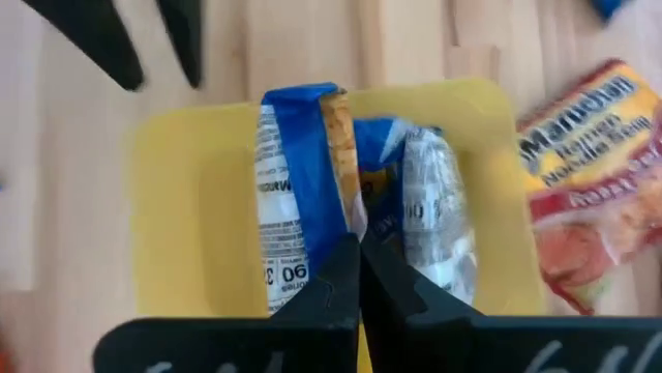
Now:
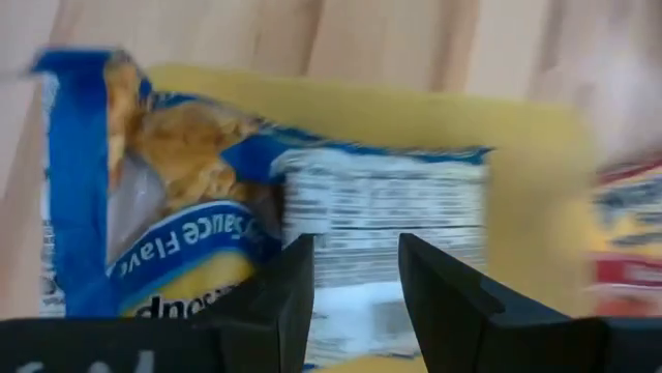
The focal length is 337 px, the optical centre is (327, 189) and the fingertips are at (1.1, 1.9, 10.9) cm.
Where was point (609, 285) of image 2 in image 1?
[554, 217]
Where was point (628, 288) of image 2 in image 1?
[569, 214]
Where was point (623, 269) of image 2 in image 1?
[560, 200]
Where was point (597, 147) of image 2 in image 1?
[513, 101]
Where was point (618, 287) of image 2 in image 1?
[560, 216]
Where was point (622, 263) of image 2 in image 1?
[558, 195]
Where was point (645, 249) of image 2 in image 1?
[573, 178]
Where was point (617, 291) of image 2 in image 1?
[560, 219]
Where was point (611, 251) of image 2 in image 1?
[547, 187]
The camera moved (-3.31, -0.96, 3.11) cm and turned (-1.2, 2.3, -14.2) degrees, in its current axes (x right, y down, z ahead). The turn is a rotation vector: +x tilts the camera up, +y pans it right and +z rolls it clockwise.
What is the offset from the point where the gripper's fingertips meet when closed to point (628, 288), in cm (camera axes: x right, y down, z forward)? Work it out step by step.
Same point in image 1: (569, 214)
Lens distortion: small
With the camera's turn undone = (569, 214) rotated by (1.2, -2.3, 14.2) degrees = (536, 262)
Parallax in x = 536 − 628 = -92 px
Pixels from centre = 536 − 327 = 209 px
Depth = (focal length × move right − pixels from centre × move ahead) ÷ parallax = (337 × (-3.31) − 209 × 3.11) ÷ (-92) = (-1115.47 − 649.99) ÷ (-92) = -1765.46 ÷ (-92) = 19.2 cm
Right of the camera ≈ 17.4 cm
Down from the camera ≈ 5.7 cm
From the fingertips = (right, down, depth) − fingertips = (17.4, 5.7, 19.2) − (1.1, 1.9, 10.9) = (16.3, 3.8, 8.3) cm
Would the fingertips close on that exact spot? no
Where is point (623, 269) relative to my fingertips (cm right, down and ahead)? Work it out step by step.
Same point in image 1: (560, 200)
Lens distortion: small
With the camera's turn undone = (560, 200) rotated by (1.2, -2.3, 14.2) degrees = (532, 246)
Parallax in x = 532 − 623 = -91 px
Pixels from centre = 532 − 327 = 205 px
Depth = (focal length × move right − pixels from centre × move ahead) ÷ parallax = (337 × (-3.31) − 205 × 3.11) ÷ (-91) = (-1115.47 − 637.55) ÷ (-91) = -1753.02 ÷ (-91) = 19.3 cm
Right of the camera ≈ 17.2 cm
Down from the camera ≈ 4.7 cm
From the fingertips = (right, down, depth) − fingertips = (17.2, 4.7, 19.3) − (1.1, 1.9, 10.9) = (16.1, 2.8, 8.4) cm
Would the fingertips close on that exact spot? no
